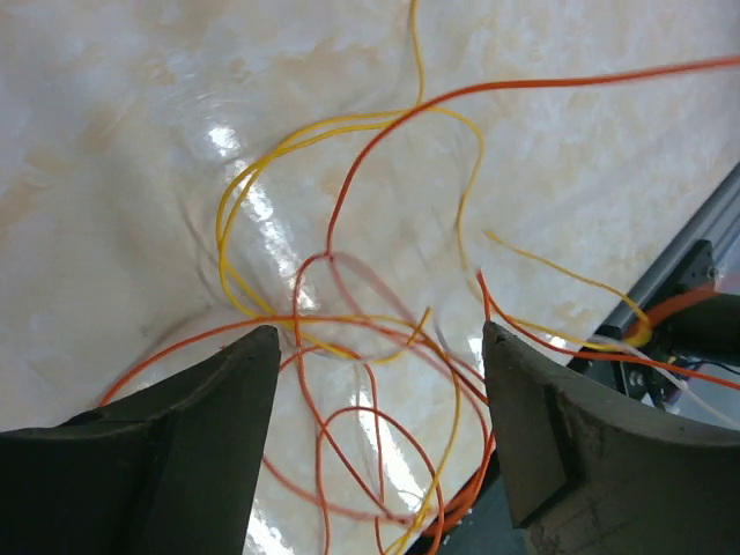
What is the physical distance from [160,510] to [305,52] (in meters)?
0.17

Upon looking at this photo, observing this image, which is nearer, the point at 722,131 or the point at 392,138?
the point at 392,138

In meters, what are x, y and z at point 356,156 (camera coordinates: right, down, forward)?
(-0.009, -0.056, 0.207)

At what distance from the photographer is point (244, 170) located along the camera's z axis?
0.18 m

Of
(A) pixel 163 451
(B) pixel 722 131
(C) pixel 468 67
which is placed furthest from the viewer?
(B) pixel 722 131

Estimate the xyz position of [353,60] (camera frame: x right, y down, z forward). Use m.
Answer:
(-0.010, -0.097, 0.200)

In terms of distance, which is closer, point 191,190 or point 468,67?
point 191,190

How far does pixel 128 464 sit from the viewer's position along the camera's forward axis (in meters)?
0.06

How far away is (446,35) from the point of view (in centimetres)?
22.9

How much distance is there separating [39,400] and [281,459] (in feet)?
0.32

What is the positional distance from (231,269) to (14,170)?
0.07 m

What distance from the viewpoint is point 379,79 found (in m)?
0.21

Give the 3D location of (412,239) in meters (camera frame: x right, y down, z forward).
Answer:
(0.019, -0.020, 0.234)

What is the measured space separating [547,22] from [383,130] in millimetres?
148

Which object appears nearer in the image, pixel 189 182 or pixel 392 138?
pixel 189 182

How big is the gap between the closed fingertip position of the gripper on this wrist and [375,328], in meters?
0.08

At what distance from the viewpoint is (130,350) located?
0.529 ft

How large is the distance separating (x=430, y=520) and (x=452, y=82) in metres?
0.25

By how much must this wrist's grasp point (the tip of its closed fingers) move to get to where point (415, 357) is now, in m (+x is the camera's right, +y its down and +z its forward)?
(0.021, 0.024, 0.097)

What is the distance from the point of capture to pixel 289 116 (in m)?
0.19

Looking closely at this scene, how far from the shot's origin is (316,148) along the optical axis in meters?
0.19

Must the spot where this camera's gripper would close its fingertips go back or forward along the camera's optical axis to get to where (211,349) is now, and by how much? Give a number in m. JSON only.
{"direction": "forward", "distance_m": 0.030}

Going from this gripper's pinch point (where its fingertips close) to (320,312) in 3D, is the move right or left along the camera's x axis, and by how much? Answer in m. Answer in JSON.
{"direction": "left", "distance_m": 0.026}

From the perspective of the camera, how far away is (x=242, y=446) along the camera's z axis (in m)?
0.11

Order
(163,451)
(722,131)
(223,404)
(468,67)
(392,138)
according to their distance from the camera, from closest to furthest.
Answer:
(163,451)
(223,404)
(392,138)
(468,67)
(722,131)

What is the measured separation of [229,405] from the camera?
0.10m

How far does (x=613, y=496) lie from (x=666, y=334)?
0.41 meters
